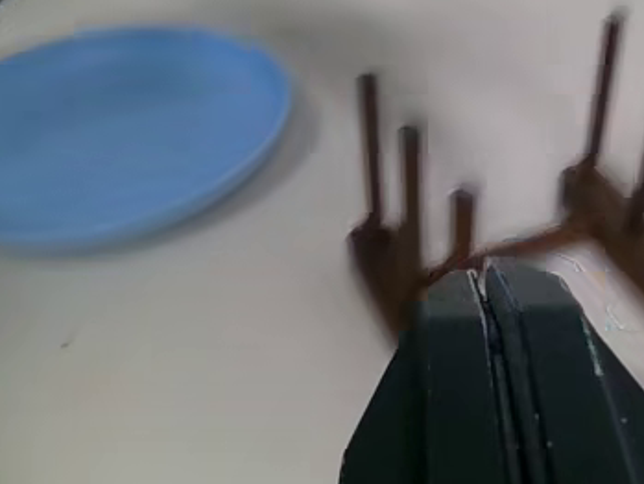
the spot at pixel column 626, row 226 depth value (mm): 284
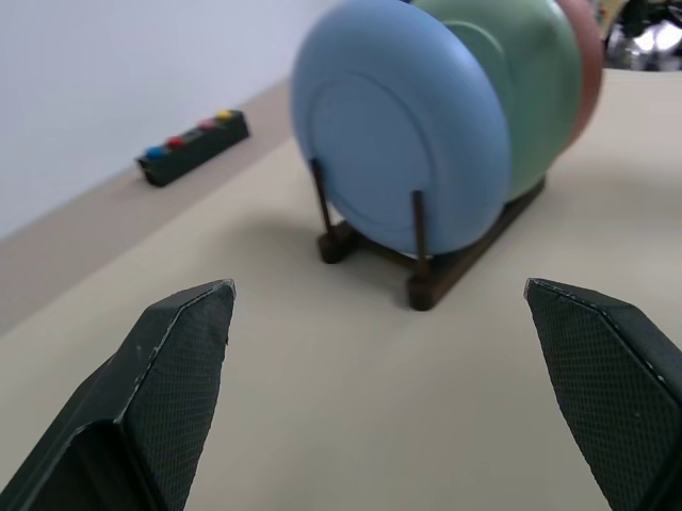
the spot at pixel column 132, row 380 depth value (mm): 60
